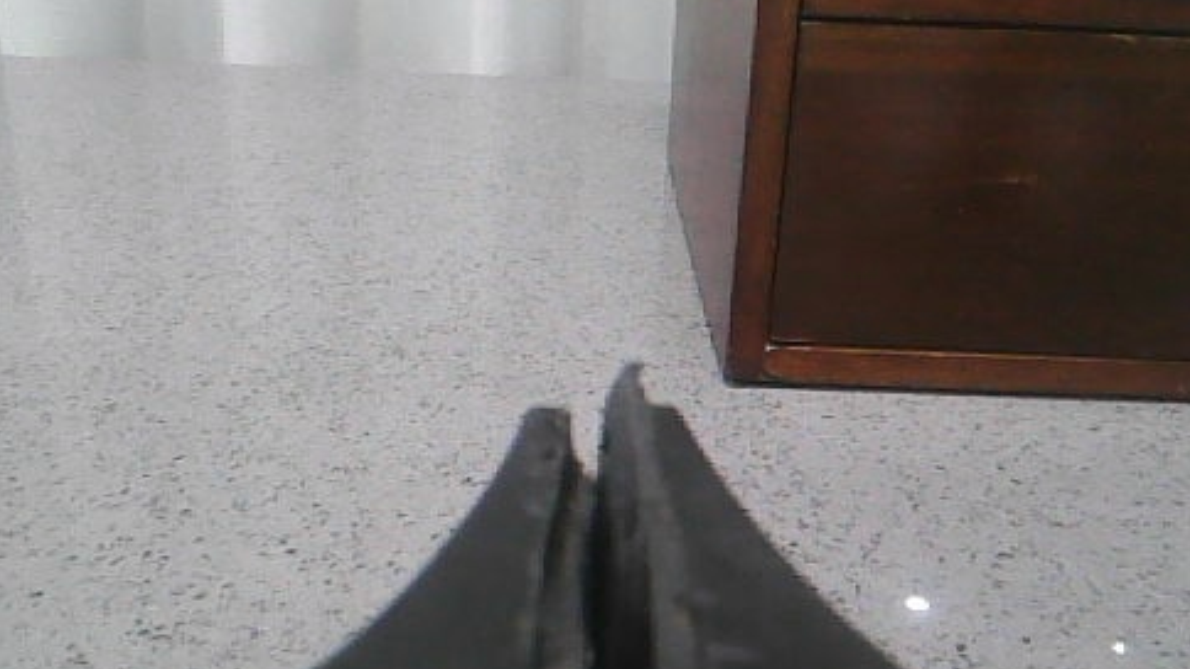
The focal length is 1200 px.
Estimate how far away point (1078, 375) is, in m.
0.374
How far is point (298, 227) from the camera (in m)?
0.503
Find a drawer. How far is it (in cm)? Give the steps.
Location: (1028, 193)
Edge pixels: (1079, 355), (1091, 33)
Size in the image = sqrt((1091 - 1079)^2 + (355 - 33)^2) = 322 px
Actual size: about 9.9 cm
Distance from the camera = focal length * actual size / size in the image = 1200 * 9.9 / 322 = 36.9 cm
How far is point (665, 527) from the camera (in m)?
0.086
